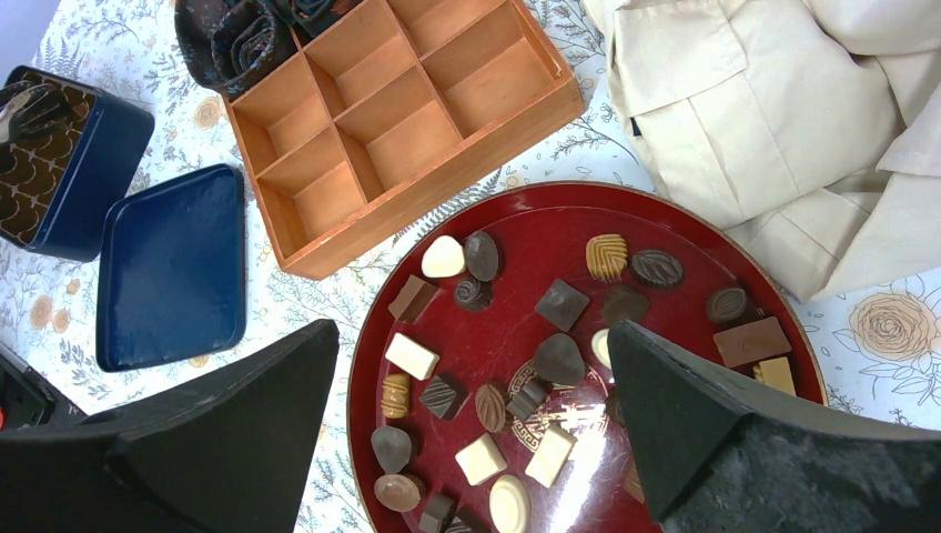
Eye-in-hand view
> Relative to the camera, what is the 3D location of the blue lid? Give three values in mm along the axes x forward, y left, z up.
[477, 304, 1]
